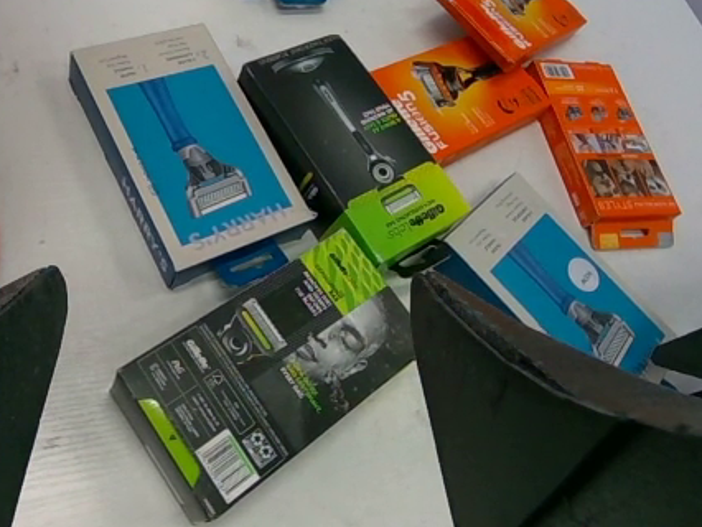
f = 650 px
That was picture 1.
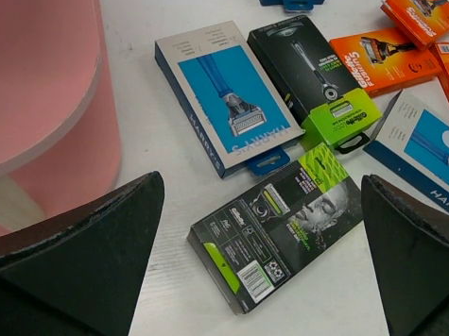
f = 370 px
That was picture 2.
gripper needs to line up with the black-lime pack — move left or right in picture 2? right
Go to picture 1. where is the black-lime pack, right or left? left
